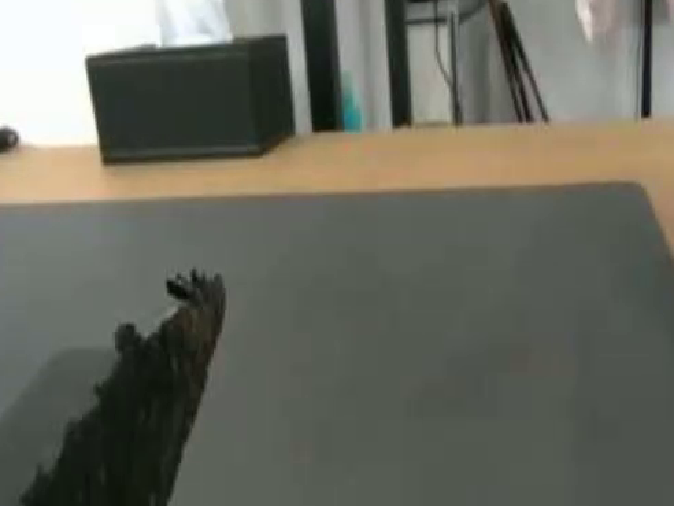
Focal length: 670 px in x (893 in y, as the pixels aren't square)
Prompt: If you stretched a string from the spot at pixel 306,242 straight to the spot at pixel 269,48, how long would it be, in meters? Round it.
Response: 0.34 m.

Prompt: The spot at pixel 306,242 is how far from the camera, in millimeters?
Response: 532 mm.

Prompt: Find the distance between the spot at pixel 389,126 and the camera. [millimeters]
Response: 1569 mm.

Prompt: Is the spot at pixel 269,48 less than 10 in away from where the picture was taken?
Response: No.

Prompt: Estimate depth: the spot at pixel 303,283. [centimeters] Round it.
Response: 47 cm.

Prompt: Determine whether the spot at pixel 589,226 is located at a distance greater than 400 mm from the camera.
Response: Yes.

